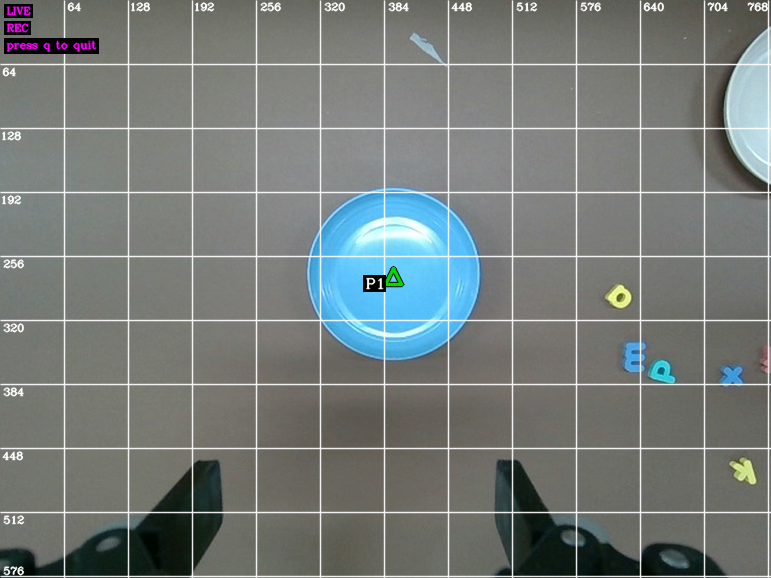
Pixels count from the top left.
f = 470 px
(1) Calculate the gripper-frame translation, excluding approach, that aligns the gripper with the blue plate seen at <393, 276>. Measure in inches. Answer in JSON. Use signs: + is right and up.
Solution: {"right_in": 0.6, "up_in": 1.9}
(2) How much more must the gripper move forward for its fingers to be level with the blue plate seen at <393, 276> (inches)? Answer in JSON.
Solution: {"result_in": 15.6}
